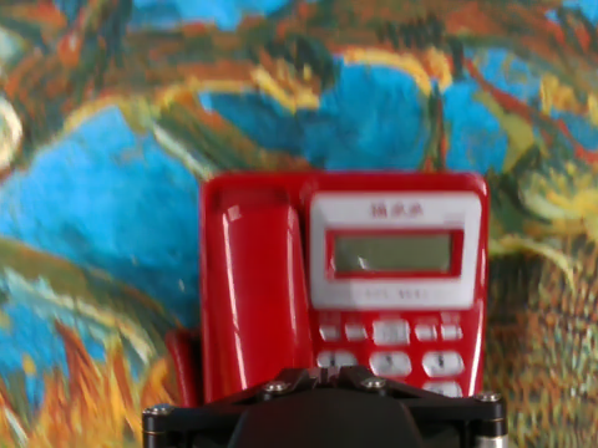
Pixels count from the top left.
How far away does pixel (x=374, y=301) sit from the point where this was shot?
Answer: 314 mm.
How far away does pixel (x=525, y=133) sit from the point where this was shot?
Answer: 359 mm.
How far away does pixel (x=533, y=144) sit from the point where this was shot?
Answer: 358 mm.
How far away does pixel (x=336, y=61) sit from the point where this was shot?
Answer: 367 mm.
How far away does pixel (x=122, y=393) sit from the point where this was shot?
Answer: 374 mm.
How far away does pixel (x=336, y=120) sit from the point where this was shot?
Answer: 366 mm.
